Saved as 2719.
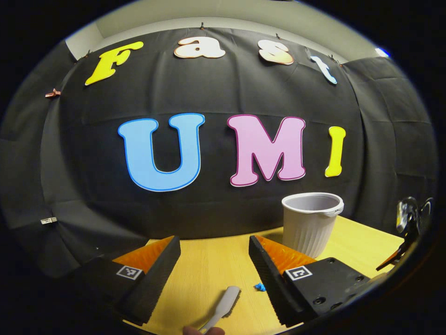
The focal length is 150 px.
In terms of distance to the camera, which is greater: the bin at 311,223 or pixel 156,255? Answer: bin at 311,223
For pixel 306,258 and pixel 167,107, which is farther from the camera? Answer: pixel 167,107
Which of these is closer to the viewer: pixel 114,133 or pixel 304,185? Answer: pixel 114,133
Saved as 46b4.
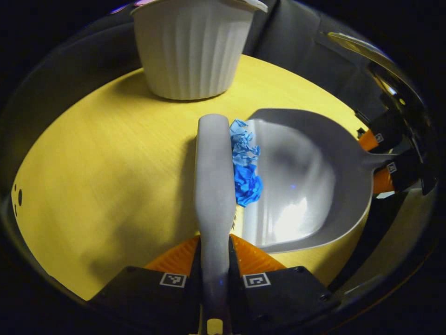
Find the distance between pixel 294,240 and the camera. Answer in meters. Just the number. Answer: 0.145
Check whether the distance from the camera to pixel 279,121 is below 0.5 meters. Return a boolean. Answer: true
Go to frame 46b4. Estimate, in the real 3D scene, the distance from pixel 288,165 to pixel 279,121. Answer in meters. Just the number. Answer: 0.080
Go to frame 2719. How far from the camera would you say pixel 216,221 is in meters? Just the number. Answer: 0.552
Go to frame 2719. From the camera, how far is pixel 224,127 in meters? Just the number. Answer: 0.493
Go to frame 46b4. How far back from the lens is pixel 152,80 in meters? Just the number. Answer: 0.178
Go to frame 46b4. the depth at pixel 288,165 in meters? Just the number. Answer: 0.188
